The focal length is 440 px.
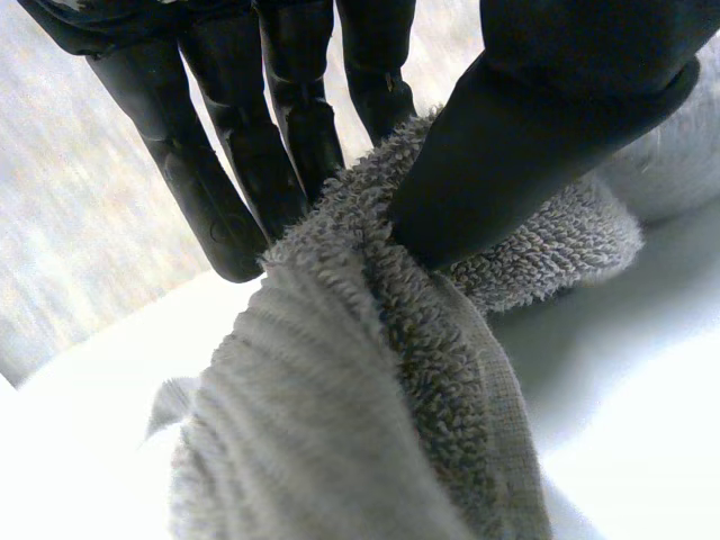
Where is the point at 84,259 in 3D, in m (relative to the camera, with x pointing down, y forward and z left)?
(-0.021, 0.652, 0.411)

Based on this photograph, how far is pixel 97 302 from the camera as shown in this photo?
670mm

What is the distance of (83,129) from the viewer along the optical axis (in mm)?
617

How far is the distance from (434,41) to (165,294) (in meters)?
0.625

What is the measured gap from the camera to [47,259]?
2.084 feet

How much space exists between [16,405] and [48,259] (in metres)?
0.205

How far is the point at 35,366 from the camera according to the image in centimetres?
65.7

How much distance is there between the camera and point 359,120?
2.464 feet

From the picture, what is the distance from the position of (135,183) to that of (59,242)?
137 mm

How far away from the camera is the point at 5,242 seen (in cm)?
61.4

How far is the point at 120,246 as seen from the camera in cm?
66.5

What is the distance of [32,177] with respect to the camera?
0.608 metres

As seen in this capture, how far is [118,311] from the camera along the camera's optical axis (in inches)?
26.88

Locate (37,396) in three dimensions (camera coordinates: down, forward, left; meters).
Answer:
(0.155, 0.551, 0.407)

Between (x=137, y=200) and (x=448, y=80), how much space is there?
56.3 cm

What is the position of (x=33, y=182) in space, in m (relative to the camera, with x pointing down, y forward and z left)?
(-0.127, 0.610, 0.458)

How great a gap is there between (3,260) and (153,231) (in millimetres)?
200

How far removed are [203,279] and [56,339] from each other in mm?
233
